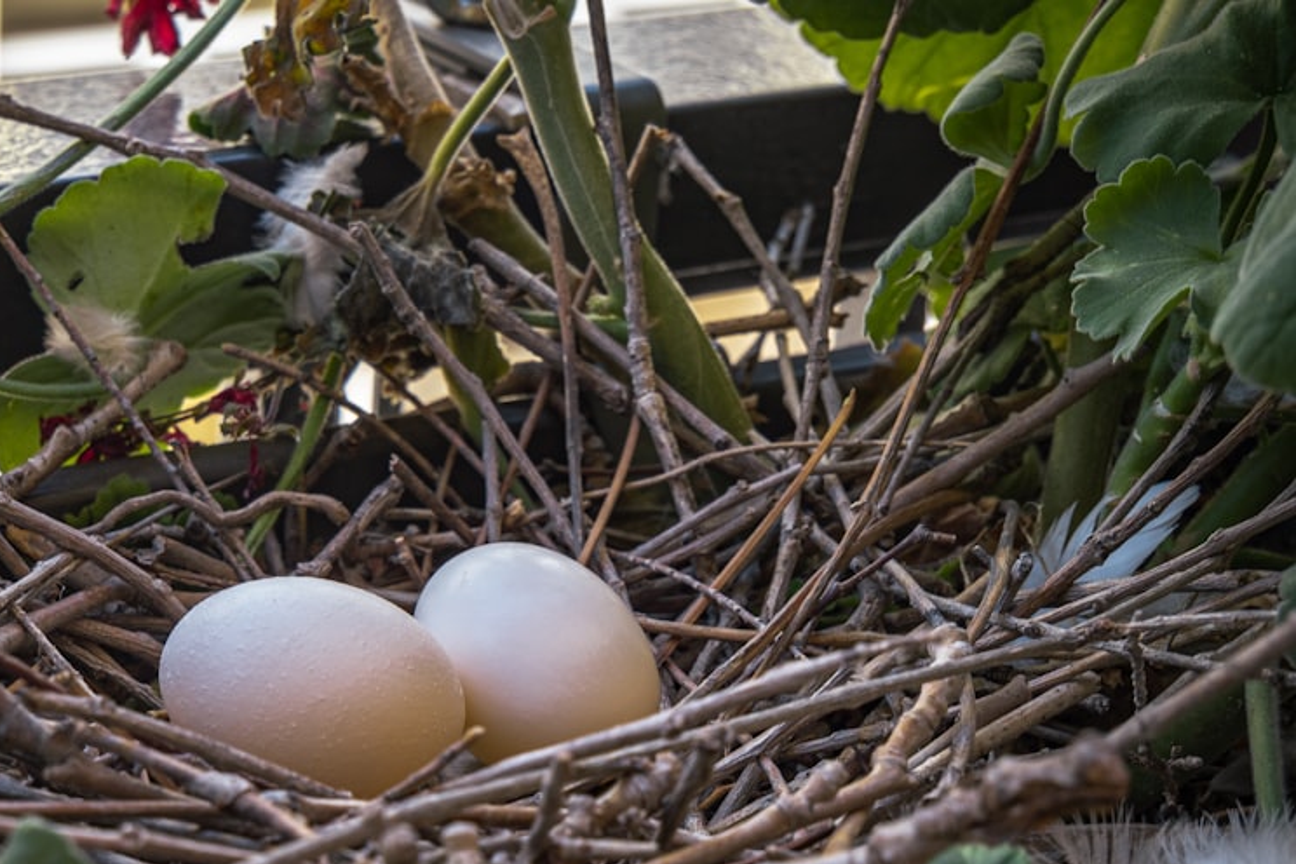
How far does the camera sit from the egg at (312,681)? Tell me briefly. Estimated at 316 mm.
Which is the far one, the surface at (478,699) or the surface at (241,117)? Tell me briefly. The surface at (241,117) is further.
Along the viewing direction, how far away is the pair of eggs? Tell me briefly. Depth: 320 mm.
What's the spatial distance between the pair of eggs at (410,668) and the egg at (312,681)? Tell me briefly. Looks like 13 mm.
